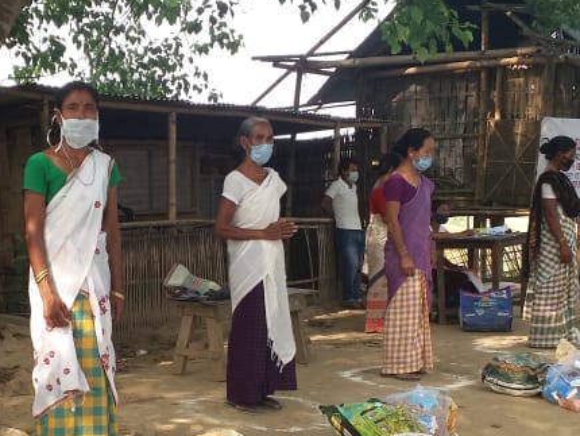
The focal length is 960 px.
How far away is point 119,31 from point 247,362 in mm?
8954

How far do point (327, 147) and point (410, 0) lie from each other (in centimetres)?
431

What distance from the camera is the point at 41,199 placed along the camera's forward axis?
3.89 meters

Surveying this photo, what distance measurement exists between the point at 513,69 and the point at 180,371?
8021mm

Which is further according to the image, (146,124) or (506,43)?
(506,43)

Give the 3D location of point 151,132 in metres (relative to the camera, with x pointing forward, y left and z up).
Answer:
(11.87, 1.70, 1.04)

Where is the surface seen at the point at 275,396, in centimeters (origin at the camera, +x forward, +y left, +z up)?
(620, 9, -115)

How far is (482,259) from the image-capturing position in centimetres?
1271

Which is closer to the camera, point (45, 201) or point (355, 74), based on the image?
point (45, 201)

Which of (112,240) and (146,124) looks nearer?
(112,240)

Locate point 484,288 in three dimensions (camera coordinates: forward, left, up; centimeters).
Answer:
(990, -188, -71)

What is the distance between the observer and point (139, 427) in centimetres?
536

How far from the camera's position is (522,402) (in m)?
6.27

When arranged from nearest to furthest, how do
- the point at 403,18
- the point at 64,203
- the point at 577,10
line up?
the point at 64,203 → the point at 403,18 → the point at 577,10

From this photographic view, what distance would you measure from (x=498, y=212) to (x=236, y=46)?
4.05 meters

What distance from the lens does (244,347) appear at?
5.65 meters

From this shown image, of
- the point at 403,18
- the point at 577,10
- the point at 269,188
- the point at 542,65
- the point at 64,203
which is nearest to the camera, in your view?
the point at 64,203

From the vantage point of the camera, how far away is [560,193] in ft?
24.0

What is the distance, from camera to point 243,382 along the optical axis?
5698 millimetres

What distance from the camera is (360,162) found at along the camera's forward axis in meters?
13.5

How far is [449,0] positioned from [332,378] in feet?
28.9

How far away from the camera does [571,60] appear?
13326 mm

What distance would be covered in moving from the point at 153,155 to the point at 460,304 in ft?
14.0
